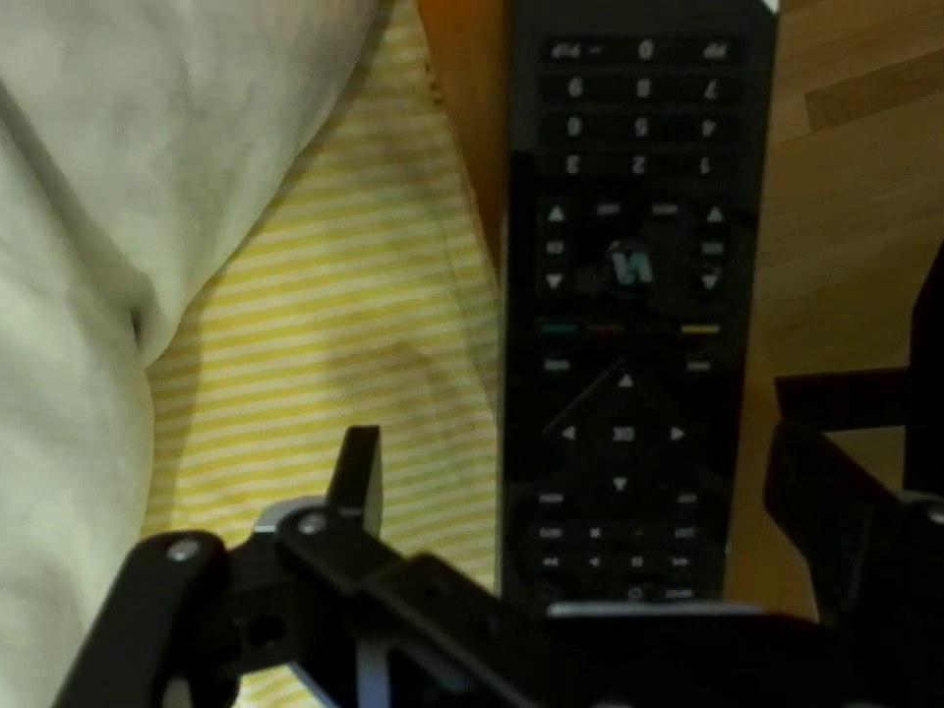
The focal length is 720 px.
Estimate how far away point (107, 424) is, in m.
0.217
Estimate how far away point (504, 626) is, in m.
0.085
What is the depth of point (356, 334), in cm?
28.7
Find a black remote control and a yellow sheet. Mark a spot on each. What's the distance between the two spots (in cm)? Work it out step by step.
Black remote control: pixel (638, 75), depth ~ 15.0 cm
Yellow sheet: pixel (336, 335), depth ~ 28.6 cm
Difference in the image plane ~ 9.7 cm
Depth difference = 28.6 - 15.0 = 13.6 cm
Distance = sqrt(difference in the image plane**2 + depth difference**2) = sqrt(9.7**2 + 13.6**2) = 16.7 cm
